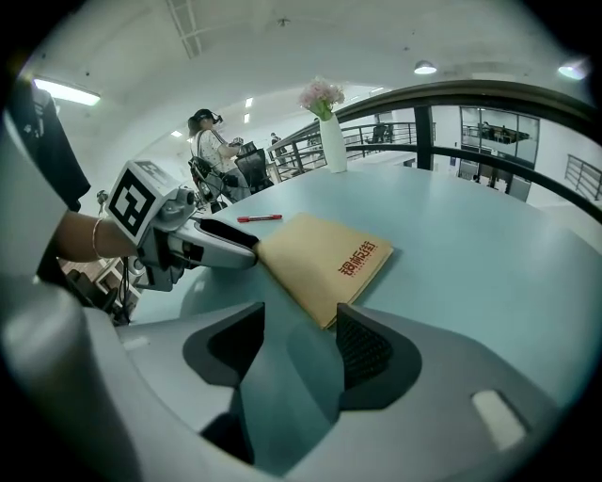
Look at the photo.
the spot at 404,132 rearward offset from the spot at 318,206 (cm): 328.2
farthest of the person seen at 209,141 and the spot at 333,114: person seen at 209,141
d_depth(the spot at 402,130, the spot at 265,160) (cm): 172.7
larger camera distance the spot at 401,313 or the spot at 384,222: spot at 384,222
